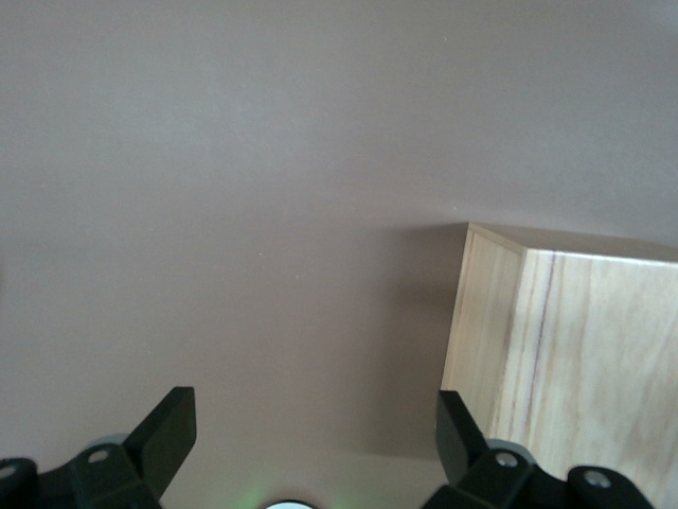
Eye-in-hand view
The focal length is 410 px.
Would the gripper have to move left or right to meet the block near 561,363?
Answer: Right
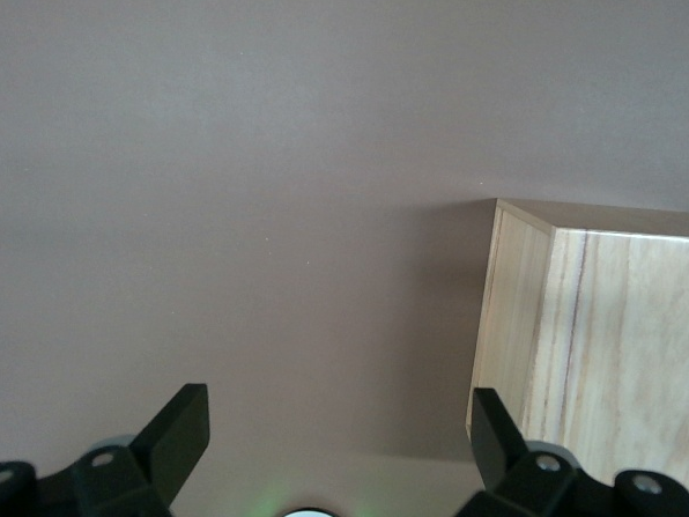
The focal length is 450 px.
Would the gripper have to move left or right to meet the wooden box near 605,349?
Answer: Right
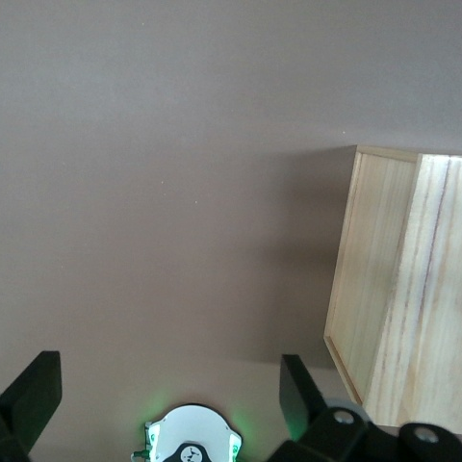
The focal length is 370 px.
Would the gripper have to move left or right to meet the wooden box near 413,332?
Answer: Right
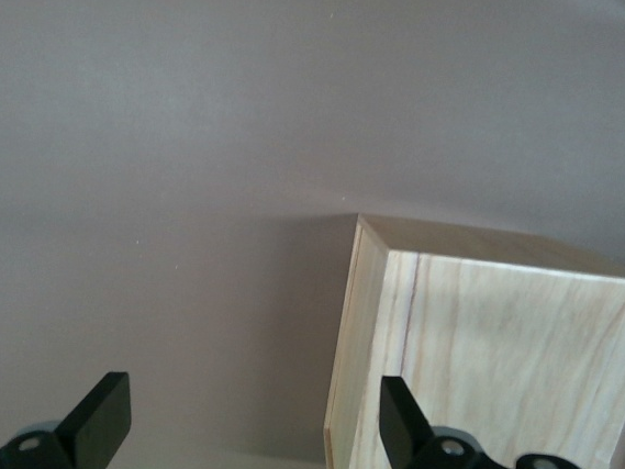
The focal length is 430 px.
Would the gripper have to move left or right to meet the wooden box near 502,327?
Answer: Right
